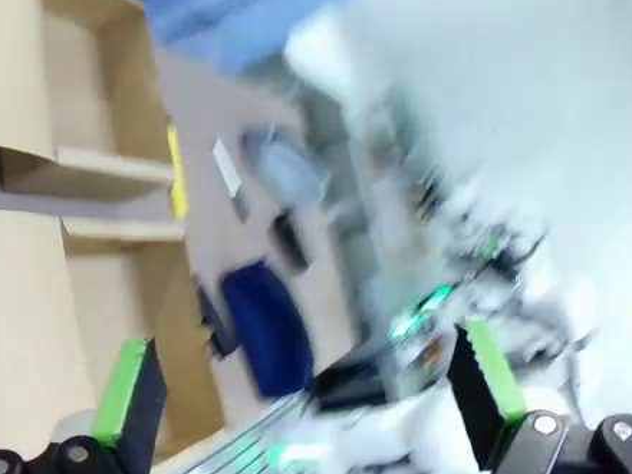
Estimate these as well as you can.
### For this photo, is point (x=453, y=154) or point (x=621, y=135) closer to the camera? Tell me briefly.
Point (x=621, y=135).

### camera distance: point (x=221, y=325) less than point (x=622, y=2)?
yes

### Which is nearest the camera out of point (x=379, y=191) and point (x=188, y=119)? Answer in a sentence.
It's point (x=188, y=119).

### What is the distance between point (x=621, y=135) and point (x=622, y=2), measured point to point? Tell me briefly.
1.03 m

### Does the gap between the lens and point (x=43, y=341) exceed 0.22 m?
yes

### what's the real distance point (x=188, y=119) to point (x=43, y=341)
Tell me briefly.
Roughly 0.51 m in a straight line.

